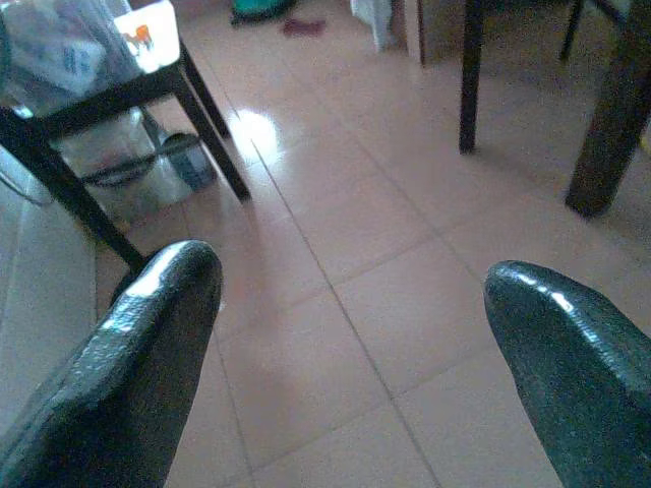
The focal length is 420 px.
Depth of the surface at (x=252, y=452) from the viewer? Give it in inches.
29.1
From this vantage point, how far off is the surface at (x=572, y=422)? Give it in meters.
0.071
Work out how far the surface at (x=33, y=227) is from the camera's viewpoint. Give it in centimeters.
91.3
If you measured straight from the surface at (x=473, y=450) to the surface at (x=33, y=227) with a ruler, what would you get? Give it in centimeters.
99.6
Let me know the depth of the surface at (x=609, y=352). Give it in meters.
0.063
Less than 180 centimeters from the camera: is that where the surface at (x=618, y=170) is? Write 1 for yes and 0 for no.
1
